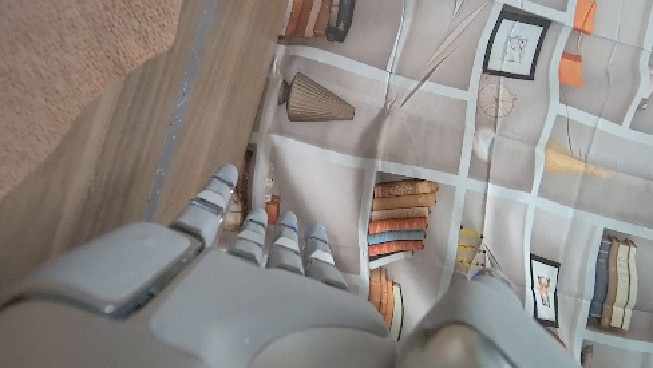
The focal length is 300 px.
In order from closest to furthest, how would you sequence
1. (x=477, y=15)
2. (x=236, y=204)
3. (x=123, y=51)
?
(x=123, y=51) → (x=236, y=204) → (x=477, y=15)

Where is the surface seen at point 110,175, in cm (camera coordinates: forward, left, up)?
(17.4, 12.9, 0.4)

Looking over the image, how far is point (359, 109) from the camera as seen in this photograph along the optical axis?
0.534 meters

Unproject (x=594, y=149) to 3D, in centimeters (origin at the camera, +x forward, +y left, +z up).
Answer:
(56.0, -48.6, 5.7)

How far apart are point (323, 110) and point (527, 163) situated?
366 mm

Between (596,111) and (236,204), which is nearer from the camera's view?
(236,204)

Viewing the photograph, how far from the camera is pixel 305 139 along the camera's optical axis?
513 mm

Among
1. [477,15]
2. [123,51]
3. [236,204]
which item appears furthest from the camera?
[477,15]

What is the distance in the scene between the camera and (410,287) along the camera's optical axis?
527 millimetres

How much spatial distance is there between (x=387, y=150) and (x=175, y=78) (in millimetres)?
374

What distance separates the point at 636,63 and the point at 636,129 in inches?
4.33

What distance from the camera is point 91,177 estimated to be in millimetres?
159

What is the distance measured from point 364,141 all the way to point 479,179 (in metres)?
0.204

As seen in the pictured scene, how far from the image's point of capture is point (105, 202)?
0.175 m

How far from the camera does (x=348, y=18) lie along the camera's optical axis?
1.731 ft

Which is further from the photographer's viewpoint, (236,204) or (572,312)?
(572,312)

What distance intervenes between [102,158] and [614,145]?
2.520 ft

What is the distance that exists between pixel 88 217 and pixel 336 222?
1.261ft

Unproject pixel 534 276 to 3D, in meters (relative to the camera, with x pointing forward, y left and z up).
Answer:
(0.521, -0.359, -0.149)

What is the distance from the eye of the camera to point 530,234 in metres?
0.527

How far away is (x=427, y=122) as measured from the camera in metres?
0.531

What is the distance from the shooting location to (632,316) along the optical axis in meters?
0.555
